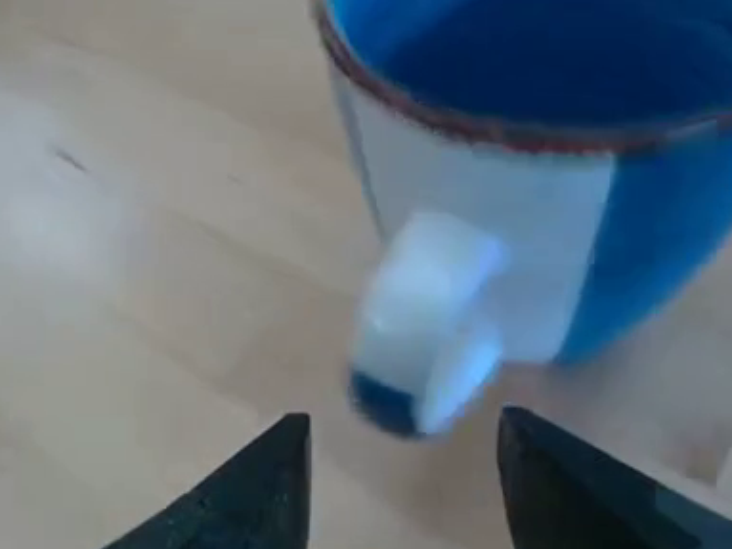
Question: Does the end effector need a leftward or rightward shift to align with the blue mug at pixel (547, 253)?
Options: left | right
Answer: right

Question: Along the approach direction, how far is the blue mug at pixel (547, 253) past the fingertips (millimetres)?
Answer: 10 mm

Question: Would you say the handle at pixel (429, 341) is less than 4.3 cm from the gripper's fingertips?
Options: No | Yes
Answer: Yes

